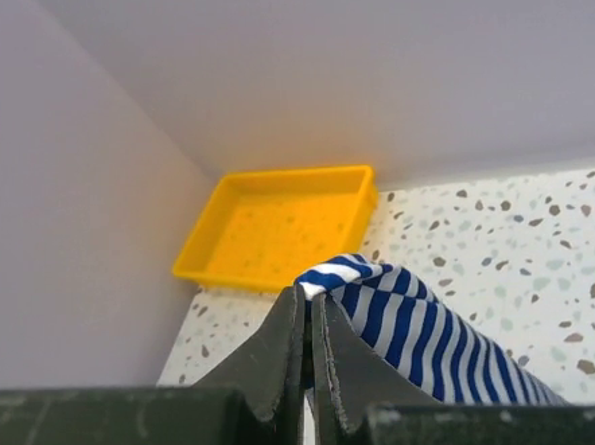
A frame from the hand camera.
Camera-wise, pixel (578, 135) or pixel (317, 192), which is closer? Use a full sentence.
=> Of pixel (317, 192) and pixel (578, 135), the one nearer the lens is pixel (578, 135).
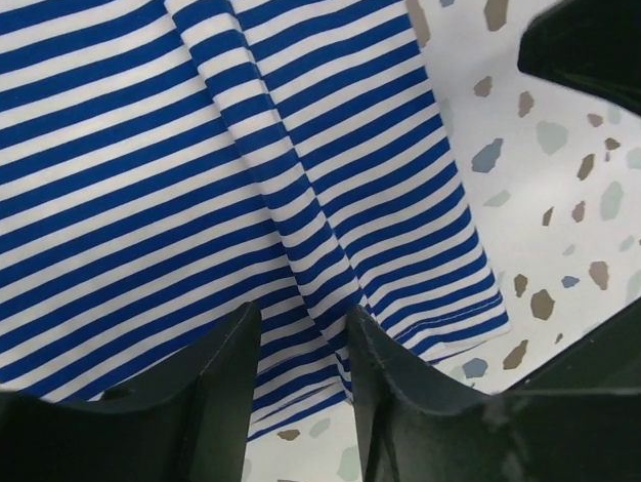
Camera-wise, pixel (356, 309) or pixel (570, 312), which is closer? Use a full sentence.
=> Of pixel (570, 312) and pixel (356, 309), the one nearer the lens is pixel (356, 309).
